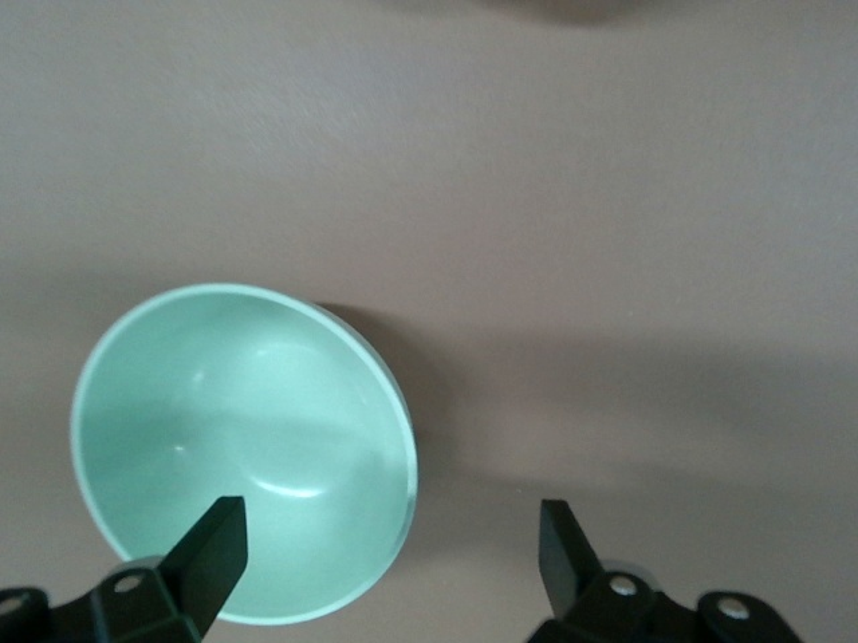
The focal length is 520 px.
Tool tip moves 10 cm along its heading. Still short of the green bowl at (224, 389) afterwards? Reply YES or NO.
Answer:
NO
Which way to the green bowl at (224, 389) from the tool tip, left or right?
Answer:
left
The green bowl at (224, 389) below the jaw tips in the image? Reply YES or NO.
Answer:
NO
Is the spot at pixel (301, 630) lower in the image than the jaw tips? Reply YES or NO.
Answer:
YES
